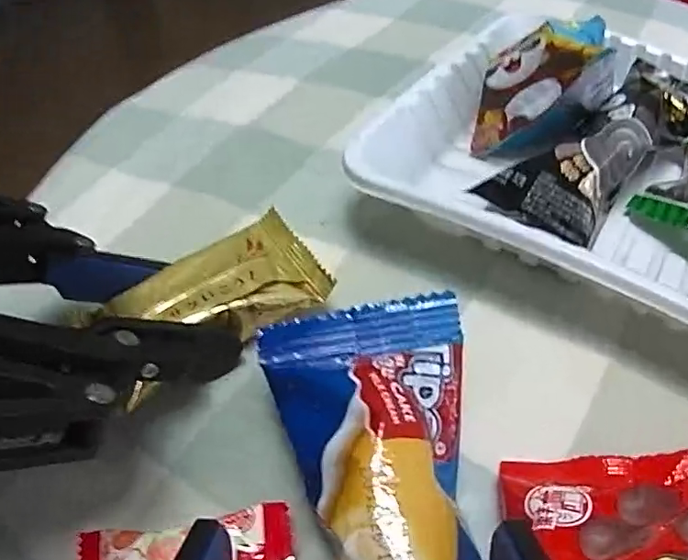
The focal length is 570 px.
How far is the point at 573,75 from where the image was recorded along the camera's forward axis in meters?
0.20

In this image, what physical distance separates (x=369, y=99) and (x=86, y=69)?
187.4 centimetres

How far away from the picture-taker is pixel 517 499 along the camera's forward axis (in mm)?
119

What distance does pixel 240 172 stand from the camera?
256mm

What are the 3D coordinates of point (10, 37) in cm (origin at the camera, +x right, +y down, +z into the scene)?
(-175.1, -138.7, 243.5)

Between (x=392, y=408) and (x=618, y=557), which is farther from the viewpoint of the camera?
(x=392, y=408)

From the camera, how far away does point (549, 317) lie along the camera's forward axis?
17.8 centimetres

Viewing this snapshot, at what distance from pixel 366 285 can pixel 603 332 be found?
0.08 metres

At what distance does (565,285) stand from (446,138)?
93mm

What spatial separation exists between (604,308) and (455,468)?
3.58 inches

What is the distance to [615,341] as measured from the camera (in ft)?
0.55

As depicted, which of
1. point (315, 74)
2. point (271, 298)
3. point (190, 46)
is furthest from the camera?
point (190, 46)

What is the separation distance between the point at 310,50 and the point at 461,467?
28.8 cm

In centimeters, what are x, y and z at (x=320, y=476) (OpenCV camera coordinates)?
(-0.6, 4.6, 12.6)

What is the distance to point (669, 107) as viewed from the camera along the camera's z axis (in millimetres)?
213

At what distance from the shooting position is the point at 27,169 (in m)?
1.39

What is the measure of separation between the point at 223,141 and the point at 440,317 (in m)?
0.18

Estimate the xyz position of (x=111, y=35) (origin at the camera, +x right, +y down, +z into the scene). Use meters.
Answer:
(-0.905, -1.006, 1.954)

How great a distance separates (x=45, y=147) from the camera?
4.738ft

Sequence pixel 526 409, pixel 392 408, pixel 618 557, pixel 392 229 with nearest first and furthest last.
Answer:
pixel 618 557, pixel 392 408, pixel 526 409, pixel 392 229

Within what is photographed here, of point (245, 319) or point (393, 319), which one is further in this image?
point (245, 319)

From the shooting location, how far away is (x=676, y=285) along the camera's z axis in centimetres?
18.0

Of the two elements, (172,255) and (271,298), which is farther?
(172,255)
